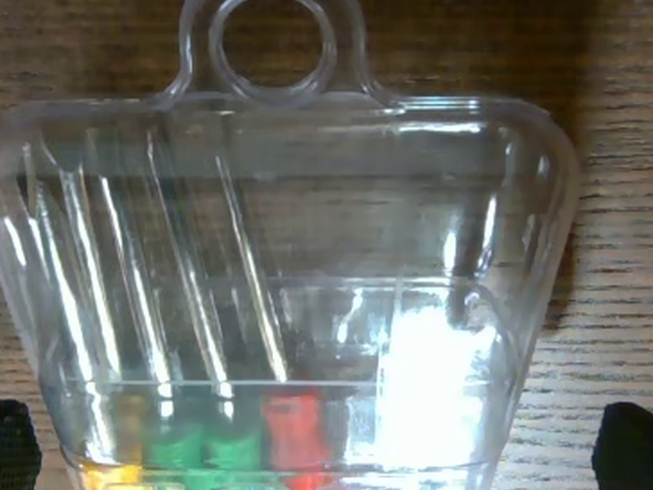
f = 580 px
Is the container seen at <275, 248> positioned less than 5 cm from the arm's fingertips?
Yep.
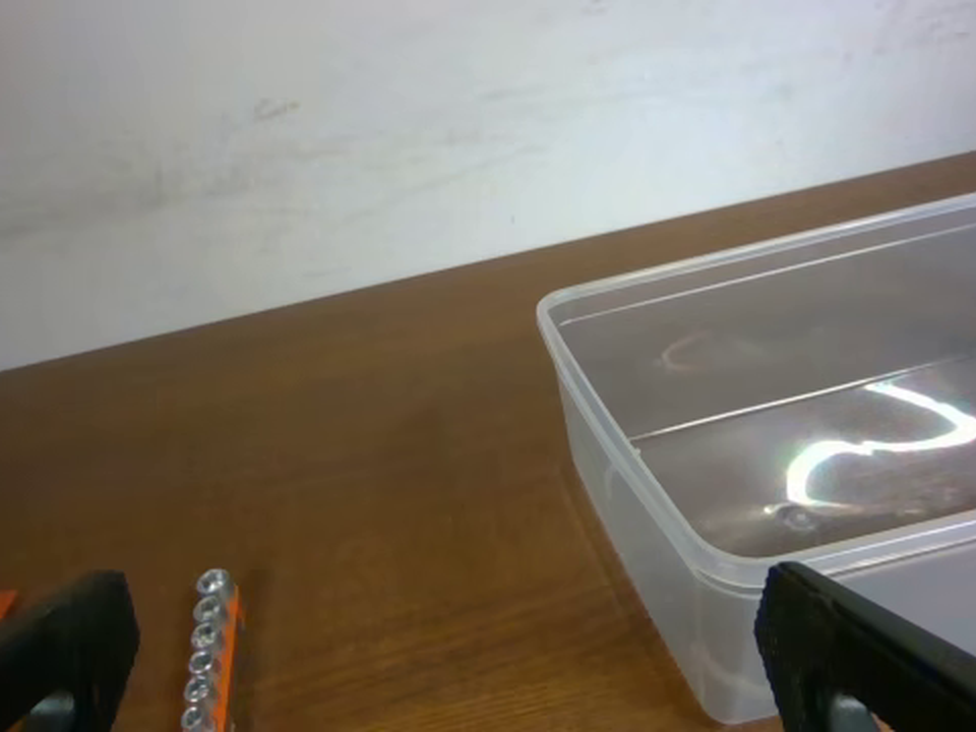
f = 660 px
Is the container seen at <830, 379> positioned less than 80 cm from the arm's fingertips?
Yep.
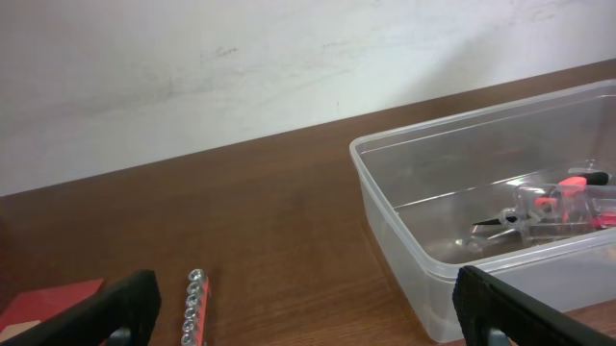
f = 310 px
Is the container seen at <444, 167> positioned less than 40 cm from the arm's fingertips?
Yep.
